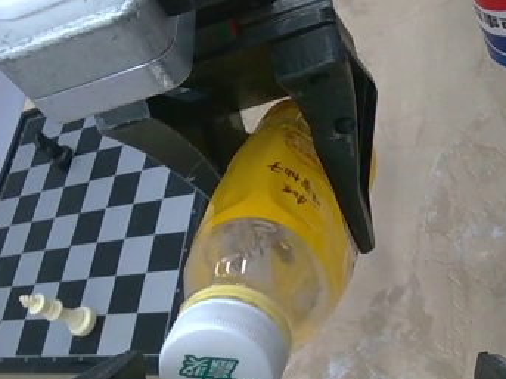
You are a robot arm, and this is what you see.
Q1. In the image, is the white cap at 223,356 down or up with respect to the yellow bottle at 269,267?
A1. Down.

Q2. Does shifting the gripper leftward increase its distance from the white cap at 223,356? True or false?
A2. False.

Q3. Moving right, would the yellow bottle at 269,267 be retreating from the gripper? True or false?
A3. False.

